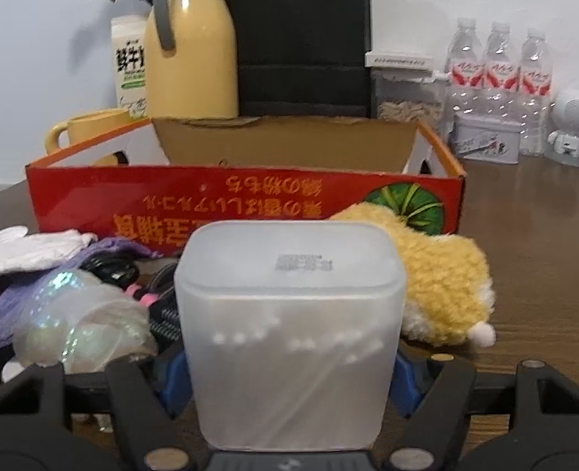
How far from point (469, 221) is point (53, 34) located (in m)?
1.018

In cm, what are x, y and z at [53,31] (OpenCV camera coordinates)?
(-58.9, -50.8, 83.1)

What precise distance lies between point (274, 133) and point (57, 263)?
0.299 metres

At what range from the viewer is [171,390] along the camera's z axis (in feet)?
0.303

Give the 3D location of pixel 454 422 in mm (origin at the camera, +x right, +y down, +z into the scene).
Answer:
(30, 34, 66)

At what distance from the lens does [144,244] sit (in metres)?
0.298

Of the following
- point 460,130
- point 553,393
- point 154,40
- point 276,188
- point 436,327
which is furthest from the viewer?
point 460,130

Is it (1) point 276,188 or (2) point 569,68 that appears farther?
(2) point 569,68

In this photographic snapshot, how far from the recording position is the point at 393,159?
45.6 centimetres

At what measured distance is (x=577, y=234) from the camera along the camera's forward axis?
1.107 feet

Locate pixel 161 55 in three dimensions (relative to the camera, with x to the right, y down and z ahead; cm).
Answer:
(-17.7, -24.8, 52.1)

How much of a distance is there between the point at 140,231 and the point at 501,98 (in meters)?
0.603

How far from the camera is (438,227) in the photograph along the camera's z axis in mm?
245

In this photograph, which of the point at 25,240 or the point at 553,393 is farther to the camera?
the point at 25,240

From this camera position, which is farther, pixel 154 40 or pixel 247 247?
pixel 154 40

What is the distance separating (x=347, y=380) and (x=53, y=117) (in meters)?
1.096

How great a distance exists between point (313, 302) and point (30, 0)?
1177 mm

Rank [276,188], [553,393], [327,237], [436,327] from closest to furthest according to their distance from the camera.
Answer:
1. [553,393]
2. [327,237]
3. [436,327]
4. [276,188]

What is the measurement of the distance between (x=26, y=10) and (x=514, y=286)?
120.1 cm

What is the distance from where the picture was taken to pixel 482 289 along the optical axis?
18.8cm

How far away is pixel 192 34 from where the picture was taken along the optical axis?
51.1 cm

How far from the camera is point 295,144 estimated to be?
1.548 feet

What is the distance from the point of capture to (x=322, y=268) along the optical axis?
0.313 feet
